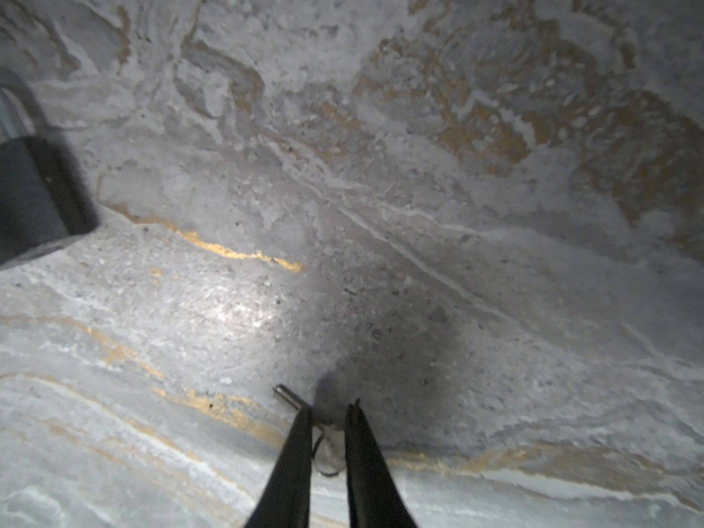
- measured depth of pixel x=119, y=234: 3.5 in
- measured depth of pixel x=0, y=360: 3.9 in
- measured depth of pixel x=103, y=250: 3.6 in
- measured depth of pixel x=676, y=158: 3.4 in
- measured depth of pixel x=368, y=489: 2.5 in
